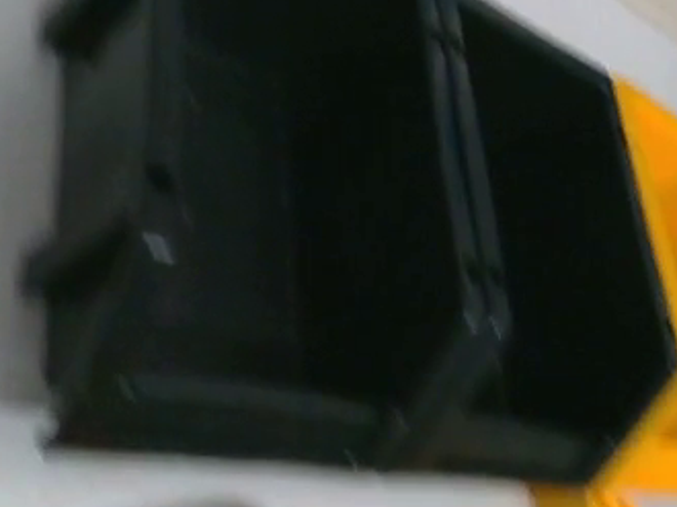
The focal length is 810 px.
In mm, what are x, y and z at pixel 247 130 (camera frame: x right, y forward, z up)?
(-37, 320, 49)

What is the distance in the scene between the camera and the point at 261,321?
0.952 feet

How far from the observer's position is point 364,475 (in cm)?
30.5

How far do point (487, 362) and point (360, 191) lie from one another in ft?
0.252

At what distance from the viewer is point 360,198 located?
0.971 ft

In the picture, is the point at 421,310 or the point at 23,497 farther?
the point at 421,310

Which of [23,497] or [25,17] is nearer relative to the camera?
[23,497]

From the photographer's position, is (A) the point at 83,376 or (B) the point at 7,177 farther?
(B) the point at 7,177

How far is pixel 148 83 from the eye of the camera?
0.636 ft

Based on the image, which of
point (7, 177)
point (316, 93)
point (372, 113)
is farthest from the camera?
point (316, 93)

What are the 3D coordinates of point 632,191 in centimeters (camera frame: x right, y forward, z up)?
(12.1, 35.7, 2.6)

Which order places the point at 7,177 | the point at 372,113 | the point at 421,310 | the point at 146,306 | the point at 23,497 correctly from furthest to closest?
the point at 372,113, the point at 421,310, the point at 7,177, the point at 23,497, the point at 146,306

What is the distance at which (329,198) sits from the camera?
0.308 meters

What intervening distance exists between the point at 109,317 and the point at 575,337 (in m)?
0.235

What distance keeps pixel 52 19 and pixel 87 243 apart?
0.108 meters

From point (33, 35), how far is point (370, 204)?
0.131 m

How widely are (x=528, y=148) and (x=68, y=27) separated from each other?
0.228 metres

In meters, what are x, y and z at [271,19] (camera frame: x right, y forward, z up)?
(-0.026, 0.311, 0.090)

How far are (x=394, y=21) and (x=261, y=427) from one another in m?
0.159

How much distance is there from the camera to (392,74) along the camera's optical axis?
29.8 cm

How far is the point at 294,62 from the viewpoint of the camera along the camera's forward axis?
0.334 meters

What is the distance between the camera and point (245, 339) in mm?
282

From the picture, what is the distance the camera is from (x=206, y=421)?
0.219 metres
